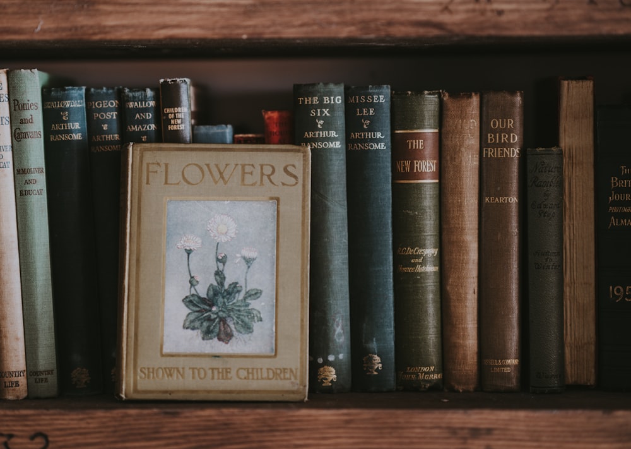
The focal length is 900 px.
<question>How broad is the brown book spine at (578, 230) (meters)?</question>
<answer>0.020</answer>
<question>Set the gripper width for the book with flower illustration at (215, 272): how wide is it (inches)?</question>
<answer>4.7</answer>
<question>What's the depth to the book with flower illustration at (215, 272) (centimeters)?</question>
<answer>58.1</answer>
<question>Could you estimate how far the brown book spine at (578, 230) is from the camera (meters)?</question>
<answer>0.590</answer>
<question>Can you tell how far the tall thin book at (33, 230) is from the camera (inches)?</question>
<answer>23.0</answer>
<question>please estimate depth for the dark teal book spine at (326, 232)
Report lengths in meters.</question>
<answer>0.583</answer>
